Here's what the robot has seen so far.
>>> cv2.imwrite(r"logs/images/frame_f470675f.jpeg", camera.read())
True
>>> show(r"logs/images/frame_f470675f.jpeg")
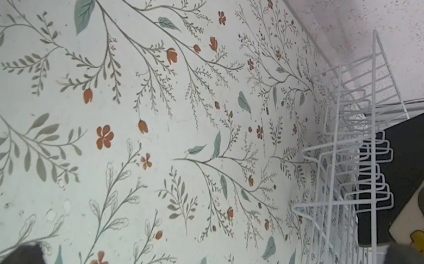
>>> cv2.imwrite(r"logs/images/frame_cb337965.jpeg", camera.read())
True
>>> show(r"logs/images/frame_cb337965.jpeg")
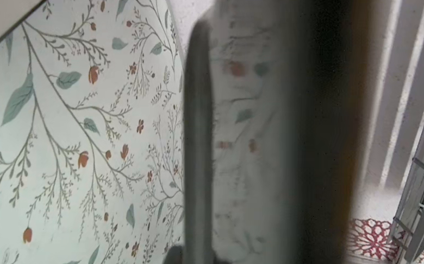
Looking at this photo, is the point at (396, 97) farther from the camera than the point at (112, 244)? yes
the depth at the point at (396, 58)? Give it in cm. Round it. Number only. 51
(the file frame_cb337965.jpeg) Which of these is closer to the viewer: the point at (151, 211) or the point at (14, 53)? point at (14, 53)
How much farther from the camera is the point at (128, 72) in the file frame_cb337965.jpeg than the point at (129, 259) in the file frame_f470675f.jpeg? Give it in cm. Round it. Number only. 11
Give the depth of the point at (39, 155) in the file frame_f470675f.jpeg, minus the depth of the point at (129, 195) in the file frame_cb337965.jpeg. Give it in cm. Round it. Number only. -21
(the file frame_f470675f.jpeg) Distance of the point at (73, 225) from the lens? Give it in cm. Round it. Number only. 26
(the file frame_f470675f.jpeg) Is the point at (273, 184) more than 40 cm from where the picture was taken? yes
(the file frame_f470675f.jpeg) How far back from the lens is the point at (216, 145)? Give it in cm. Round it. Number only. 39
